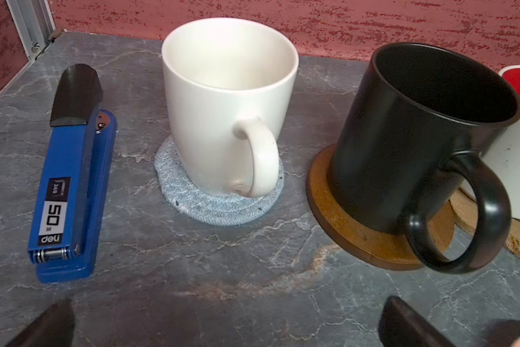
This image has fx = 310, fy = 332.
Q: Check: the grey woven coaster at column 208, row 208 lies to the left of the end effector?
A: yes
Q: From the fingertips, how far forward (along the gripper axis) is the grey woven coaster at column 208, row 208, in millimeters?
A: 124
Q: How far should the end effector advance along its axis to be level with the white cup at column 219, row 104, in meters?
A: 0.092
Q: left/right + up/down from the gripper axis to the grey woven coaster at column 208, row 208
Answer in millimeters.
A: 11 left; 60 down
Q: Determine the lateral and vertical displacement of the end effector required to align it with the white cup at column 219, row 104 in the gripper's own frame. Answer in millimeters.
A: 2 left; 29 up
